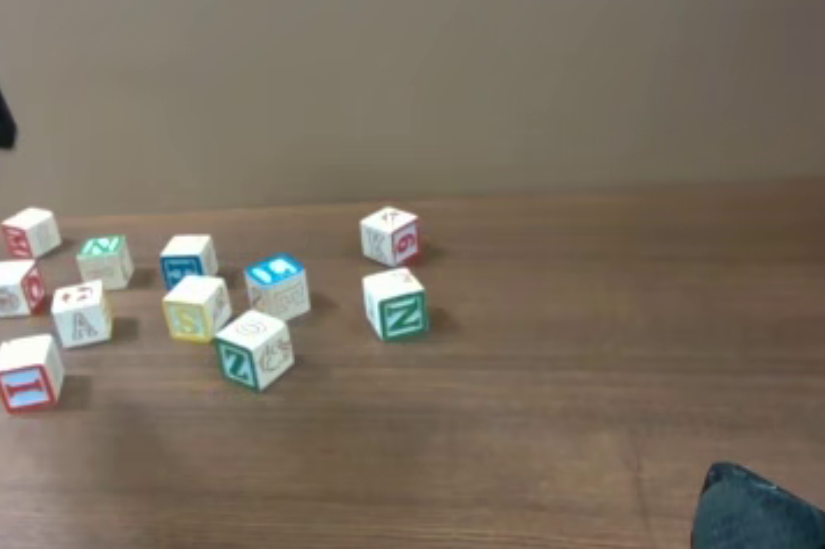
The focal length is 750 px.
Coming at the pale wooden cube at (198,306) from the side nearest the gripper: is that from the left or right in the image? Right.
A person stands in front of the camera, facing it. Which of their hands, right or left, is farther from the pale wooden cube at (198,306)? Left.
